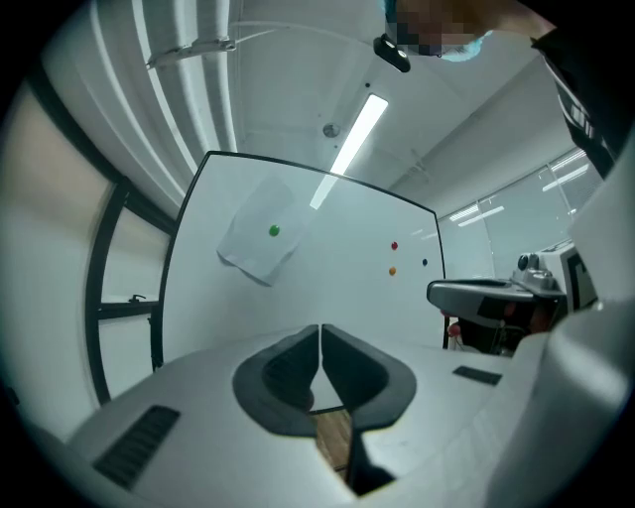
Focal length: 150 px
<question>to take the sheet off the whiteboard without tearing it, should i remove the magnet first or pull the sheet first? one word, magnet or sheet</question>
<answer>magnet</answer>
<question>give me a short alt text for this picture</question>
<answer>a fisheye view past a dark two-jawed gripper toward a whiteboard in a bright white room.</answer>
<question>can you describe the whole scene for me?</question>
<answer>it's a wide fisheye view of a bright room, with a dark gripper at the bottom and a big whiteboard behind it. the board has a sheet and a few small colored dots on it, and there's some grey and black equipment off to the right. a person with a blurred face is leaning in at the top right, under a ceiling with a long strip light.</answer>
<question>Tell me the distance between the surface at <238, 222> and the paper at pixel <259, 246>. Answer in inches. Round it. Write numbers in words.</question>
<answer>Four inches.</answer>
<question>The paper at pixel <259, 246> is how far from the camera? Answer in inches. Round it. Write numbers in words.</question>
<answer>Seventeen inches.</answer>
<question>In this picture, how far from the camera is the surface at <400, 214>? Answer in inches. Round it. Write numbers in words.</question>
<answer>Twenty-six inches.</answer>
